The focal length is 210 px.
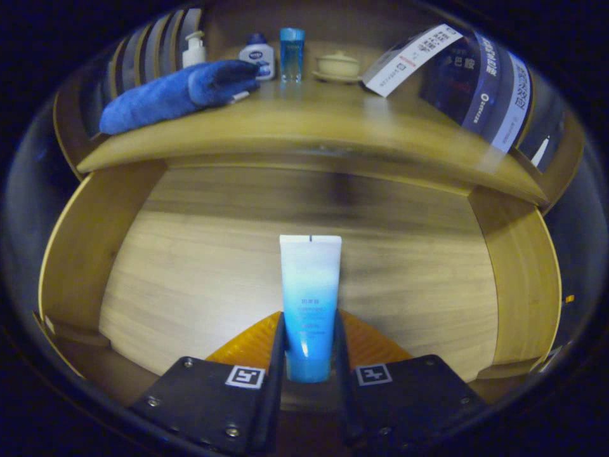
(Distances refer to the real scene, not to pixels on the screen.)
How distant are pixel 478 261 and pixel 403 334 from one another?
0.147 meters

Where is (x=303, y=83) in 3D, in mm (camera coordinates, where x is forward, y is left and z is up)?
(242, 4, 255)

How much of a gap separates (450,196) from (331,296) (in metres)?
0.256

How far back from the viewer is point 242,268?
188 millimetres

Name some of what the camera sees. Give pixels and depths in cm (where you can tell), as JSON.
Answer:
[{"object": "white pump bottle", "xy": [194, 49]}, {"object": "rolled blue towel", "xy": [179, 94]}, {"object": "wooden countertop", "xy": [331, 127], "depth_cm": 13.4}, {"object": "clear blue bottle", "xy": [292, 54]}, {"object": "cream lidded dish", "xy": [337, 65]}, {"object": "blue cap", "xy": [257, 39]}]

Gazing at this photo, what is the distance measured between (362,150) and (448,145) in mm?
100

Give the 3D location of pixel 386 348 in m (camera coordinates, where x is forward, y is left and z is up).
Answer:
(0.080, -0.040, -0.068)

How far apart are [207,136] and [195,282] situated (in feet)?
0.487

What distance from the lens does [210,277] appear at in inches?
7.08

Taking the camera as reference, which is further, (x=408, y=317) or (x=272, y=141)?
(x=408, y=317)

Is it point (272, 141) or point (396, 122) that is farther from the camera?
point (396, 122)

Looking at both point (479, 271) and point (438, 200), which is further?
point (438, 200)

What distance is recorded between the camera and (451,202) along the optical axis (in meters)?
0.241

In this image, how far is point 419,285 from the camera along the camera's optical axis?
0.562ft

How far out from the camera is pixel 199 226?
0.692 feet

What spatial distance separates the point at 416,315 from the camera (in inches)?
6.04

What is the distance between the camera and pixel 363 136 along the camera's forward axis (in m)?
0.127

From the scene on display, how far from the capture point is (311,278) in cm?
12.4
